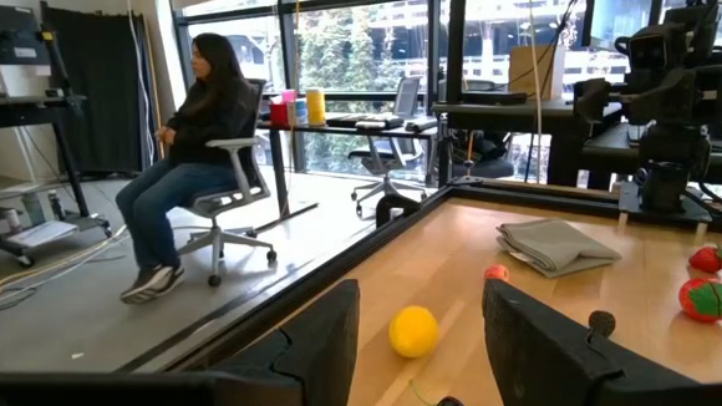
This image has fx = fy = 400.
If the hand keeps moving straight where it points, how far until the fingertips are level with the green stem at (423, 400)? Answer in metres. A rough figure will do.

Around 0.16 metres to go.

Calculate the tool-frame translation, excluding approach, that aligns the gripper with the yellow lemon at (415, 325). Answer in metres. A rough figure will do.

It's 0.01 metres to the right and 0.14 metres down.

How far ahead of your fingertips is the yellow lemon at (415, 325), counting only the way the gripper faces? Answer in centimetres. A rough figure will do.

The yellow lemon at (415, 325) is 21 centimetres ahead.

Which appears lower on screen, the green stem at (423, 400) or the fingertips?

In the shot, the green stem at (423, 400) appears lower than the fingertips.

